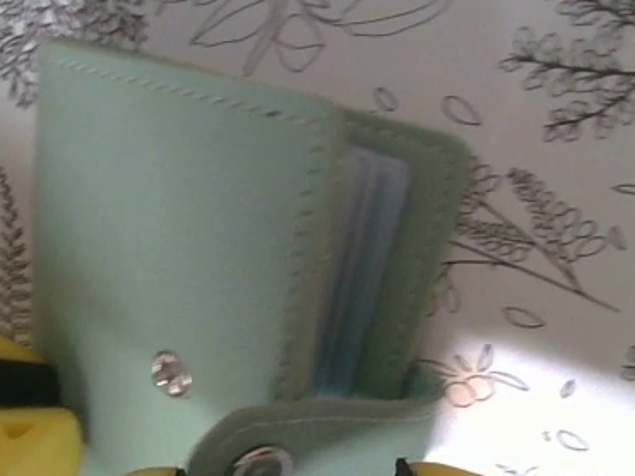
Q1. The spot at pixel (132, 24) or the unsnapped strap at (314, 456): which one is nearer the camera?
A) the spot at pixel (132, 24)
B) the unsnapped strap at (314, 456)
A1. B)

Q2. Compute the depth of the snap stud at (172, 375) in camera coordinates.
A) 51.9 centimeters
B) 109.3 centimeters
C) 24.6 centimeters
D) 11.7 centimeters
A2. D)

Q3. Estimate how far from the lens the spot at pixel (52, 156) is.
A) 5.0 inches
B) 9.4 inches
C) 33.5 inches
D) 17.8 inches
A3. A)

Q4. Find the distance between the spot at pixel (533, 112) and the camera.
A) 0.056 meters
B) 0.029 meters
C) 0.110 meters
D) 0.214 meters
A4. C)

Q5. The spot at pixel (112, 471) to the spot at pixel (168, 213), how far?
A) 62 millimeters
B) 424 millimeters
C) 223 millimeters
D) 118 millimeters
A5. A)

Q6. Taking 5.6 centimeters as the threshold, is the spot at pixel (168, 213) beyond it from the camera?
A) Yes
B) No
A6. A)

